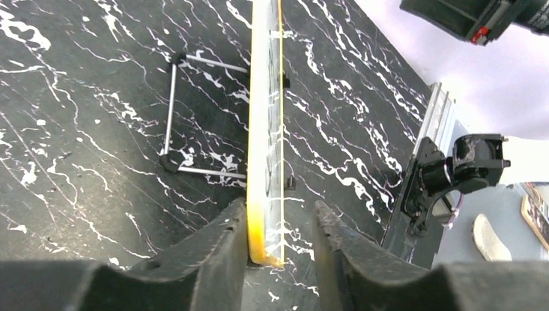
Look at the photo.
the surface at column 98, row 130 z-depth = 0.344 meters.
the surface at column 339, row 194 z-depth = 0.496 meters.
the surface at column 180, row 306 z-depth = 0.054 meters.
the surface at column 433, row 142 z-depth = 0.667 meters.
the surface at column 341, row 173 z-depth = 0.510 meters.
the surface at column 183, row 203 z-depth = 0.367 meters.
